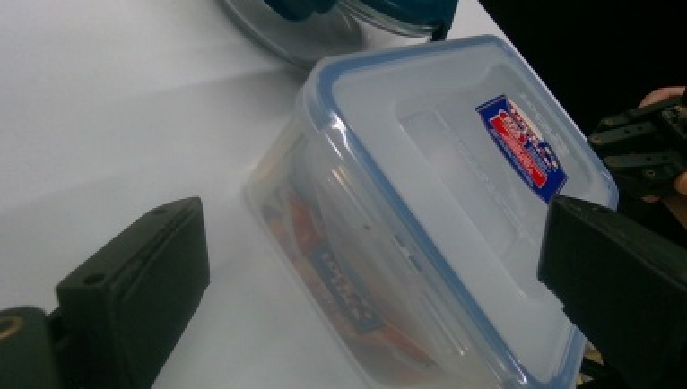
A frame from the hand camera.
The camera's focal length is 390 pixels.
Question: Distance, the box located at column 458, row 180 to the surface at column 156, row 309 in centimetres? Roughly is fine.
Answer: 10 cm

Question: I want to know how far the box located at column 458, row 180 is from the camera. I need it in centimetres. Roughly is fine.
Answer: 13 cm

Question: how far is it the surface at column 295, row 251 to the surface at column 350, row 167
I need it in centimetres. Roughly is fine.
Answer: 6 cm

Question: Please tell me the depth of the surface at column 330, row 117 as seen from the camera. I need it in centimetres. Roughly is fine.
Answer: 11 cm

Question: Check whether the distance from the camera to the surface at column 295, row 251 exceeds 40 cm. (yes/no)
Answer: no

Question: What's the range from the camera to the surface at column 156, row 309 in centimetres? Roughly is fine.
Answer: 7 cm

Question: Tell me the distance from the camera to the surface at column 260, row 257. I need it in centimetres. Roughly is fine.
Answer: 15 cm

